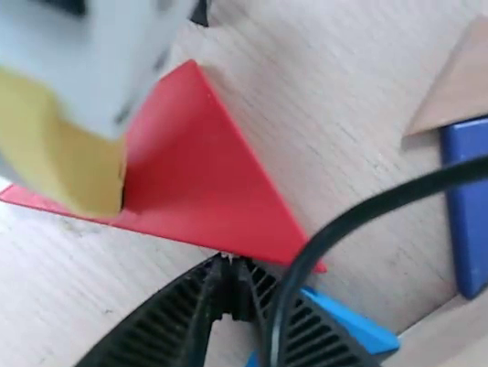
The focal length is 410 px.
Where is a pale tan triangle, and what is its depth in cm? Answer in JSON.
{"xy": [480, 77], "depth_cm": 11.2}
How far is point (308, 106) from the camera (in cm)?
12.0
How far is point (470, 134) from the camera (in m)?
0.113
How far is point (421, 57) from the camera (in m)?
0.117
